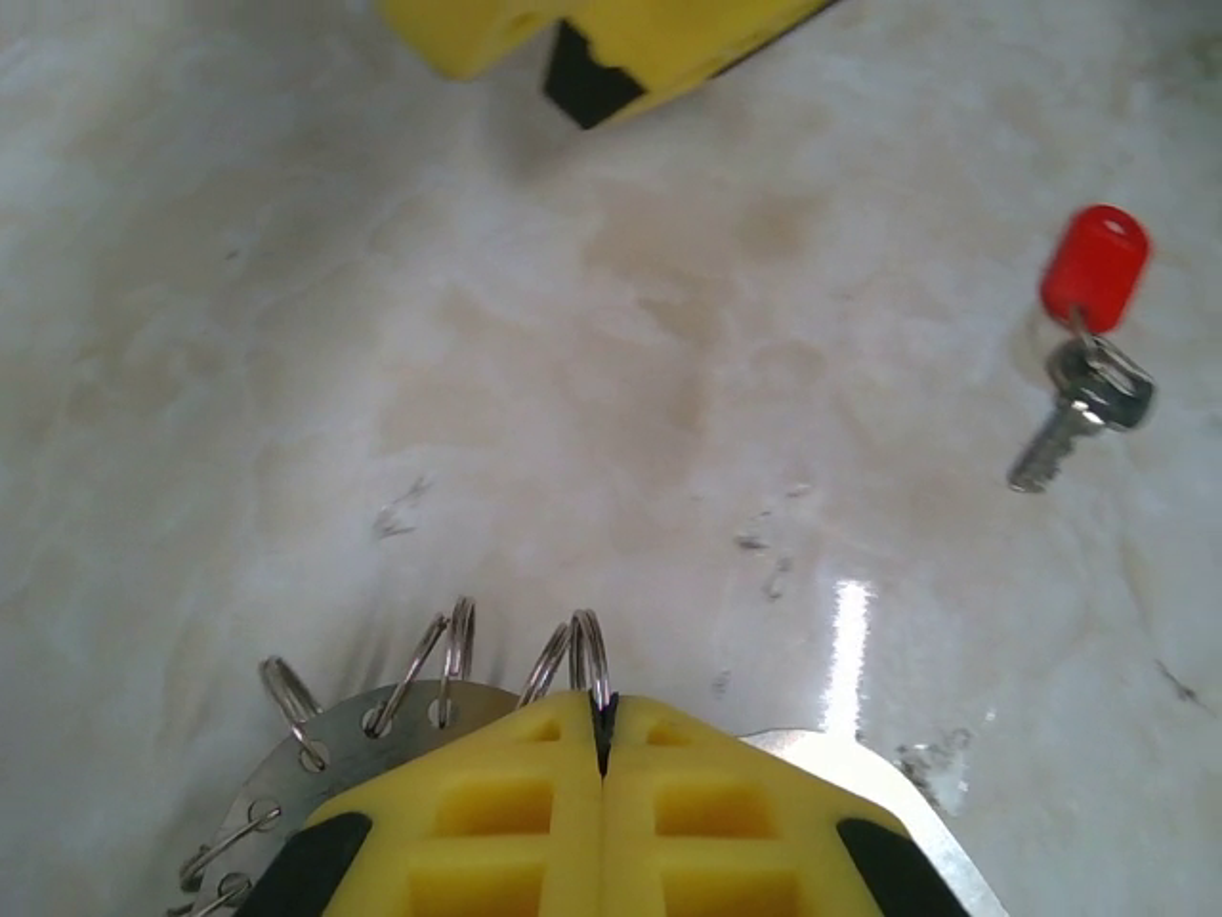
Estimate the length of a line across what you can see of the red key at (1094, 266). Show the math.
Actual size ≈ 2.1 cm
Edges: (1058, 250), (1134, 285)
Apparent size = √((1134 − 1058)² + (285 − 250)²) = 84 px
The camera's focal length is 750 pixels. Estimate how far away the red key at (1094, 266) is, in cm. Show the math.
Distance = focal length × actual size ÷ apparent size = 750 × 2.1 ÷ 84 = 18.8 cm
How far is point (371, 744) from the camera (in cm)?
12.5
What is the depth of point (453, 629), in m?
0.139
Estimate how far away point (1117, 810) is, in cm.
14.4
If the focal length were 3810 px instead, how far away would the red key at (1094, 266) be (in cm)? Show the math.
Distance = focal length × actual size ÷ apparent size = 3810 × 2.1 ÷ 84 = 95.2 cm
